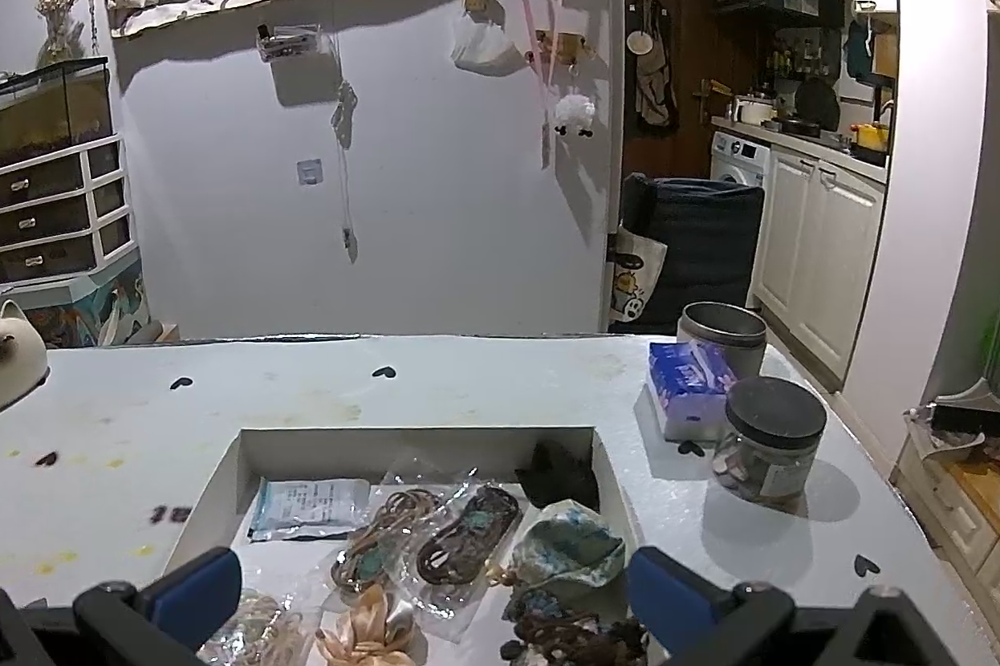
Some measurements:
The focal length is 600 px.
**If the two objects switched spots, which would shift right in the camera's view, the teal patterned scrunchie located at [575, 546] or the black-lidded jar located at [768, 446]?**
the teal patterned scrunchie

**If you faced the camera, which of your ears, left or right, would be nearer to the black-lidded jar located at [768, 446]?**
left

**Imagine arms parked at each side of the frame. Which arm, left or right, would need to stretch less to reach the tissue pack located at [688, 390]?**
right

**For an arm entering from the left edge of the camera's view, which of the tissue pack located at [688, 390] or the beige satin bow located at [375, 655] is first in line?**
the beige satin bow

